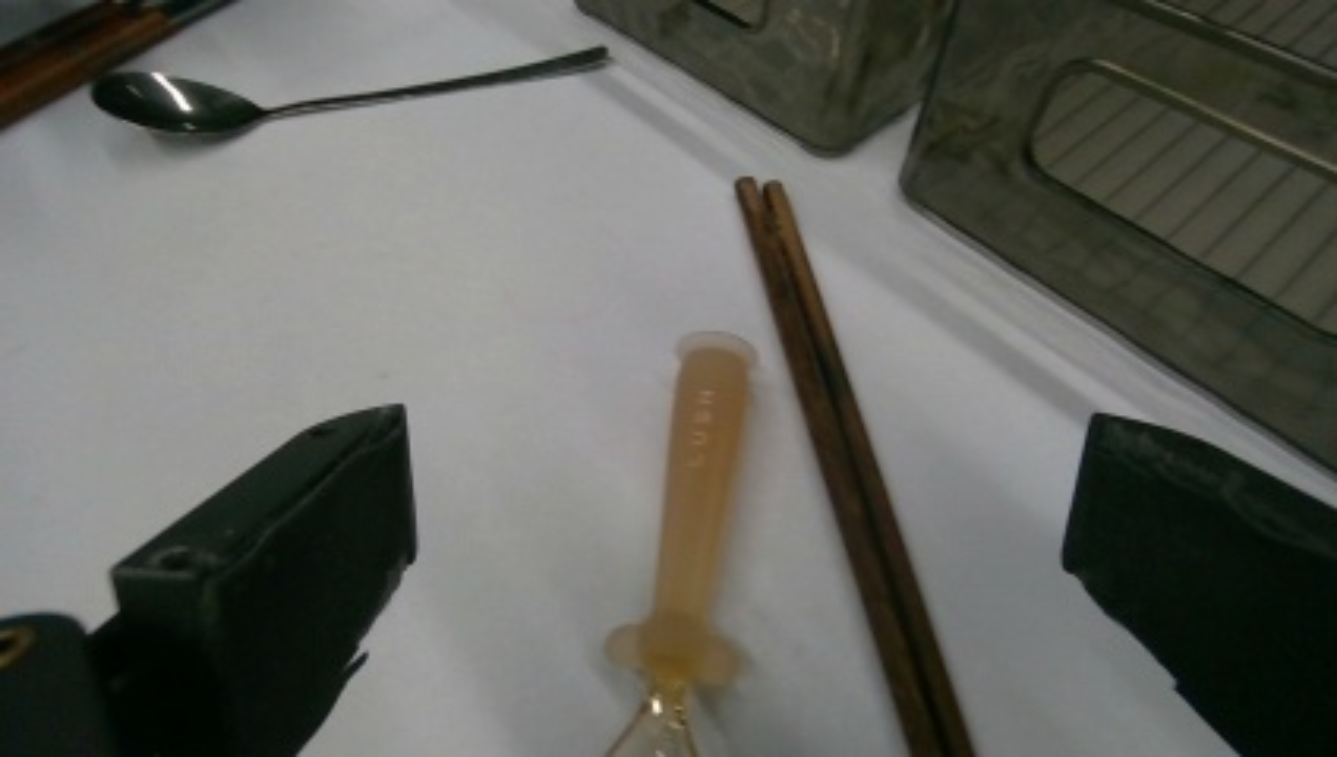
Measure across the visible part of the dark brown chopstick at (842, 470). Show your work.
Real size ≈ 1.3 cm
Opposite edges: (823, 477), (874, 460)
Size in the image = √((874 - 823)² + (477 - 460)²) = 54 px
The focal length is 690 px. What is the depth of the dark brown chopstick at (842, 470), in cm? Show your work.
Depth = focal length × real size / size in the image = 690 × 1.3 / 54 = 16.6 cm
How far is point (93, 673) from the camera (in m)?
0.050
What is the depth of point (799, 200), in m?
0.219
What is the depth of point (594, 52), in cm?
26.5
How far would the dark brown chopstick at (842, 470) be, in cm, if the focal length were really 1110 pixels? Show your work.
Depth = focal length × real size / size in the image = 1110 × 1.3 / 54 = 26.7 cm
